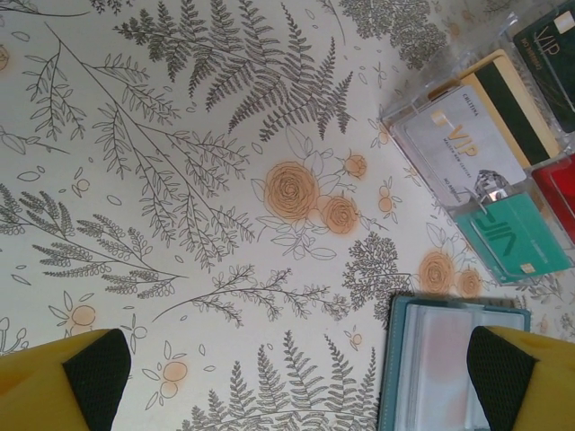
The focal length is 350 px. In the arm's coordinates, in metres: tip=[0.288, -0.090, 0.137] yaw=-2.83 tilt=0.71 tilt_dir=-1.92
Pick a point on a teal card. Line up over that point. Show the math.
Teal card: pixel (509, 235)
Where the gripper would land: (197, 293)
Error right in the picture ≈ 0.250 m
Error up in the picture ≈ 0.031 m
Picture right, in the arm's axes = (cos(yaw), sin(yaw)) = (cos(-2.83), sin(-2.83)) = (-0.952, -0.307)
Picture up, in the arm's axes = (-sin(yaw), cos(yaw)) = (0.307, -0.952)
Move = error right × picture right + error up × picture up = 0.250 × (-0.952, -0.307) + 0.031 × (0.307, -0.952) = (-0.228, -0.106) m
Target = tip + move = (0.288, -0.090) + (-0.228, -0.106) = (0.060, -0.196) m
Length of the move = √((-0.228)² + (-0.106)²) = 0.251 m
Lined up to begin with (within 0.02 m)? 0.251 ≥ 0.02, so no
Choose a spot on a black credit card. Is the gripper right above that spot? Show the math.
Black credit card: pixel (545, 44)
Where the gripper would land: (197, 293)
Error right in the picture ≈ 0.214 m
Error up in the picture ≈ 0.159 m
Picture right, in the arm's axes = (cos(yaw), sin(yaw)) = (cos(-2.83), sin(-2.83)) = (-0.952, -0.307)
Picture up, in the arm's axes = (-sin(yaw), cos(yaw)) = (0.307, -0.952)
Move = error right × picture right + error up × picture up = 0.214 × (-0.952, -0.307) + 0.159 × (0.307, -0.952) = (-0.155, -0.217) m
Target = tip + move = (0.288, -0.090) + (-0.155, -0.217) = (0.133, -0.307) m
Length of the move = √((-0.155)² + (-0.217)²) = 0.267 m
Lined up (within 0.02 m)? 0.267 ≥ 0.02, so no
